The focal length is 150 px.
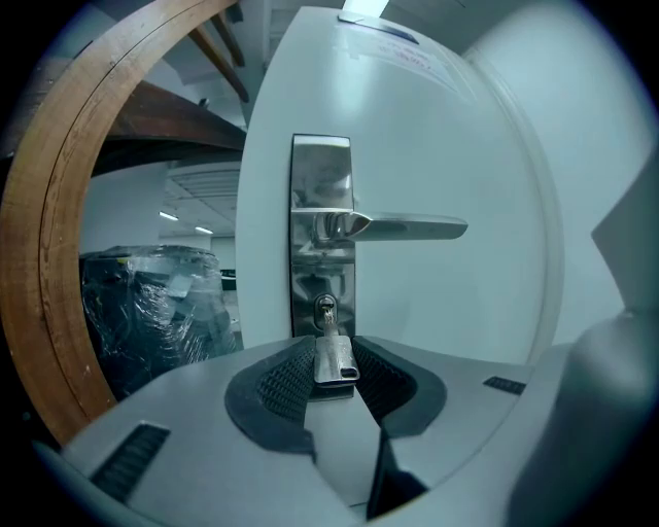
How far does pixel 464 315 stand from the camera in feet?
0.611

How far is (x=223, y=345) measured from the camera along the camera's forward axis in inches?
28.21

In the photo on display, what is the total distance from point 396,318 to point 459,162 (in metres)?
0.267

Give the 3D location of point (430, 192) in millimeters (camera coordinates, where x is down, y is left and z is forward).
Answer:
(-91, -130, 174)

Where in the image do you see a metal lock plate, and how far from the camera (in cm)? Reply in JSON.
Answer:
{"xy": [322, 232], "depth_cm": 13.9}

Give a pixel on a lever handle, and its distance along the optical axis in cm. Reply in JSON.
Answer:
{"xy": [396, 225], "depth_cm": 10.0}

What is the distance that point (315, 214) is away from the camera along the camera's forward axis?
145mm

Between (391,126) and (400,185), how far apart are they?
0.316 feet

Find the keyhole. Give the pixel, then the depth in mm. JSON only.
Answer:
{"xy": [324, 308], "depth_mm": 143}

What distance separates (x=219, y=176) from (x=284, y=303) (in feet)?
9.574

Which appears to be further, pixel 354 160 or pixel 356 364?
pixel 354 160

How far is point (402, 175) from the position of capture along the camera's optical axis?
6.58 inches

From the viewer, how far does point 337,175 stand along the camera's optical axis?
0.491 ft

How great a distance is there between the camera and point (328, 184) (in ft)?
0.485

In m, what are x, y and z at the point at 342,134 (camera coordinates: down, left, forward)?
(-0.154, -0.013, 0.155)

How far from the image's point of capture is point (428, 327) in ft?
0.574

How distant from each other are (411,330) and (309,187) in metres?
0.201

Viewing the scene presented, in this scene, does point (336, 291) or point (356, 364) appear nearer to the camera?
point (356, 364)

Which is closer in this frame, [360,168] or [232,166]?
[360,168]

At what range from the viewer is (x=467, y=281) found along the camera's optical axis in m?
0.186

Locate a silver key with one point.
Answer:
[332,355]
